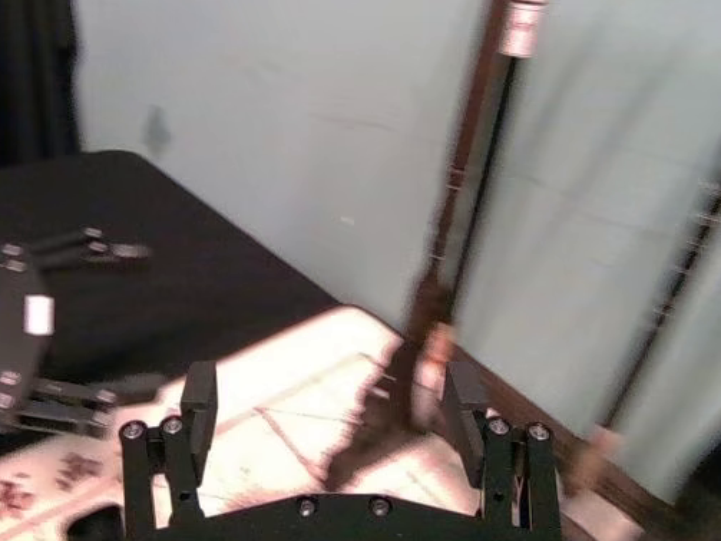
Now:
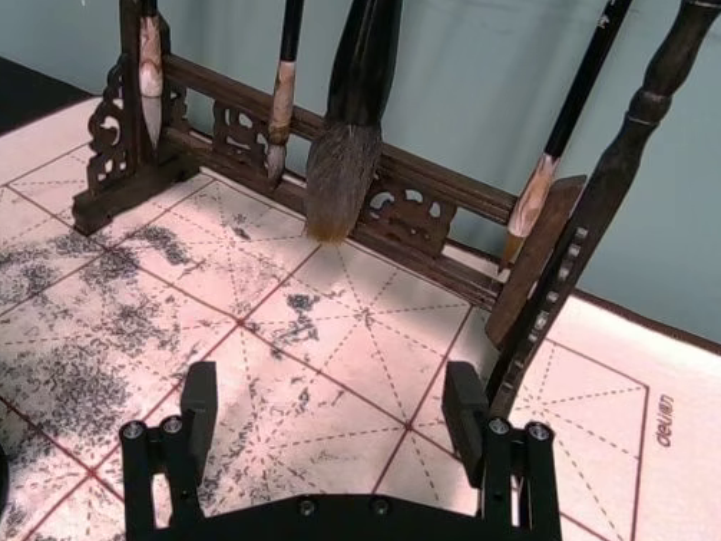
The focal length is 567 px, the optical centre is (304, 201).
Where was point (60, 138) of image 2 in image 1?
[311, 358]
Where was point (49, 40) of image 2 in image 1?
[308, 243]
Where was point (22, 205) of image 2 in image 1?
[274, 441]
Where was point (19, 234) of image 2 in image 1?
[270, 479]
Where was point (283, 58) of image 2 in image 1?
[599, 423]
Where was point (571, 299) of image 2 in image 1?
out of view
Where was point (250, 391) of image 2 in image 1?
out of view
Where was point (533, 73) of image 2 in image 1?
out of view
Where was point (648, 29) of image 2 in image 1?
out of view
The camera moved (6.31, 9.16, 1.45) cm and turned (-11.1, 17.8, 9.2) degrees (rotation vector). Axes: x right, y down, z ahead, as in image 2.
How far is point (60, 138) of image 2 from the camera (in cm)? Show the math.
Same point in image 1: (311, 358)
Lens distortion: small
Without the rotation = (311, 358) rotated by (11.1, -17.8, -9.2) degrees = (150, 259)
Shift in y = 259 - 138 = 121 px
Pixels from centre = 259 - 201 = 58 px
Depth = (focal length · move down - pixels from centre · move ahead) / shift = (567 · 9.16 - 58 · 1.45) / 121 = (5193.72 - 84.1) / 121 = 5109.62 / 121 = 42.2 cm
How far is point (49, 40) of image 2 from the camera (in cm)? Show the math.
Same point in image 1: (308, 243)
Lens distortion: small
Without the rotation = (308, 243) rotated by (11.1, -17.8, -9.2) degrees = (124, 145)
Shift in y = 145 - 40 = 105 px
Pixels from centre = 145 - 201 = -56 px
Depth = (focal length · move down - pixels from centre · move ahead) / shift = (567 · 9.16 - (-56) · 1.45) / 105 = (5193.72 - (-81.2)) / 105 = 5274.92 / 105 = 50.2 cm
